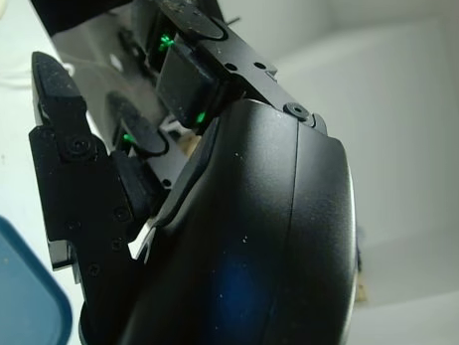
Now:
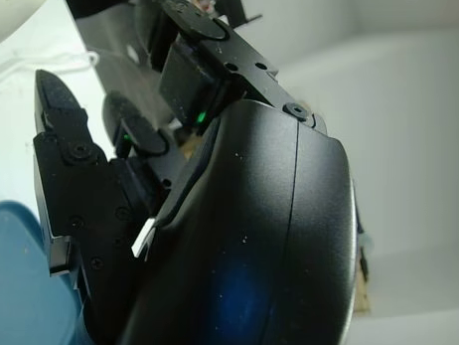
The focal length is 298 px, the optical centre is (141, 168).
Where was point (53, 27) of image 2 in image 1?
[26, 42]
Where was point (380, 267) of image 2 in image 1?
[373, 257]
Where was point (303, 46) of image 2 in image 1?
[282, 45]
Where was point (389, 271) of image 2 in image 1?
[382, 260]
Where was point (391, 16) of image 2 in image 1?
[365, 11]
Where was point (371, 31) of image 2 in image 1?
[346, 27]
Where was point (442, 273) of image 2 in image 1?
[434, 259]
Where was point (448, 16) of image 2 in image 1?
[420, 8]
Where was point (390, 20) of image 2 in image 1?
[364, 15]
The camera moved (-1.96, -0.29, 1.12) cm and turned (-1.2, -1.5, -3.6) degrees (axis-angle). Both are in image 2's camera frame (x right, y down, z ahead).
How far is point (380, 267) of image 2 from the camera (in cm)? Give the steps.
Same point in image 1: (373, 257)
Lens distortion: small
Without the rotation = (373, 257) rotated by (1.2, 1.5, 3.6) degrees = (378, 267)
Parallax in x = 378 - 380 = -2 px, too small to triangulate
Estimated depth ~ 295.9 cm
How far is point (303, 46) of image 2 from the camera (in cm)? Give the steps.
Same point in image 1: (282, 45)
Lens distortion: small
Without the rotation = (282, 45) rotated by (1.2, 1.5, 3.6) degrees = (301, 46)
Parallax in x = 301 - 303 = -2 px, too small to triangulate
Estimated depth ~ 284.9 cm
